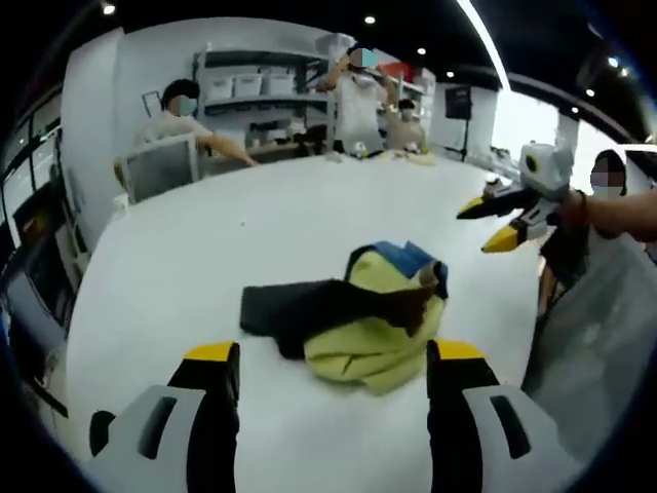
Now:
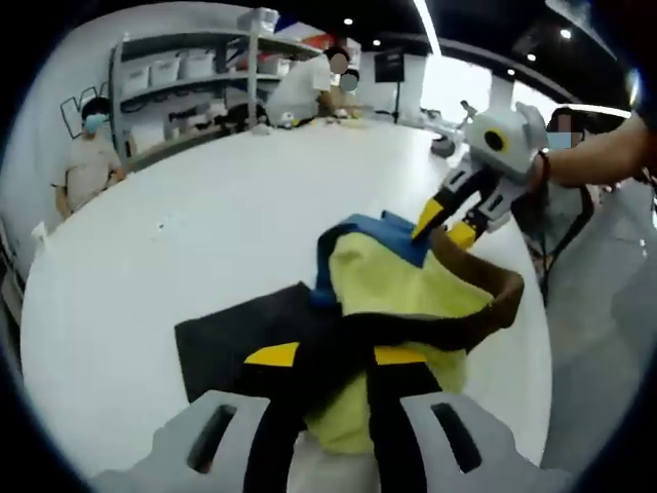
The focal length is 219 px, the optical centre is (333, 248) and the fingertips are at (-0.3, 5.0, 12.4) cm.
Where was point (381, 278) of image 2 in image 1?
[381, 283]
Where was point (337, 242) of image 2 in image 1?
[360, 256]
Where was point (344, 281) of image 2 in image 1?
[357, 279]
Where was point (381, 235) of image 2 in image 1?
[393, 257]
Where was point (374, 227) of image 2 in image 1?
[392, 251]
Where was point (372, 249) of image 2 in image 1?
[379, 263]
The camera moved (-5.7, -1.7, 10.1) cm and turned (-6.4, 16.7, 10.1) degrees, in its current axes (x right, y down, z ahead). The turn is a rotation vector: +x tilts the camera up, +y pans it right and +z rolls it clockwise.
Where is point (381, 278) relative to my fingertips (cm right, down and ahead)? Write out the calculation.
Same point in image 1: (381, 283)
Lens distortion: small
With the camera's turn undone = (381, 283) rotated by (6.4, -16.7, -10.1) degrees = (320, 255)
Disparity in x = 320 - 381 = -61 px
Pixels from centre = 320 - 333 = -13 px
Depth = (focal length × move right - pixels from centre × move ahead) / disparity = (219 × (-5.7) - (-13) × 10.1) / (-61) = (-1248.3 - (-131.3)) / (-61) = -1117 / (-61) = 18.3 cm
Right of the camera = (x - centre x) × depth / focal length = (381 - 333) × 18.3 / 219 = 4.0 cm
Down from the camera = (y - centre y) × depth / focal length = (278 - 248) × 18.3 / 219 = 2.5 cm
Offset = (right, down, depth) - fingertips = (4.0, 2.5, 18.3) - (-0.3, 5.0, 12.4) = (4.3, -2.5, 5.9) cm
Would the fingertips close on that exact spot? no
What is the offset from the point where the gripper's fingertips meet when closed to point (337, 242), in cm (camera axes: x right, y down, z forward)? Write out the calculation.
Same point in image 1: (360, 256)
Lens distortion: small
With the camera's turn undone = (360, 256) rotated by (6.4, -16.7, -10.1) degrees = (295, 232)
Disparity in x = 295 - 337 = -42 px
Pixels from centre = 295 - 333 = -38 px
Depth = (focal length × move right - pixels from centre × move ahead) / disparity = (219 × (-5.7) - (-38) × 10.1) / (-42) = (-1248.3 - (-383.8)) / (-42) = -864.5 / (-42) = 20.6 cm
Right of the camera = (x - centre x) × depth / focal length = (337 - 333) × 20.6 / 219 = 0.4 cm
Down from the camera = (y - centre y) × depth / focal length = (242 - 248) × 20.6 / 219 = -0.6 cm
Offset = (right, down, depth) - fingertips = (0.4, -0.6, 20.6) - (-0.3, 5.0, 12.4) = (0.7, -5.6, 8.2) cm
Would the fingertips close on that exact spot? no
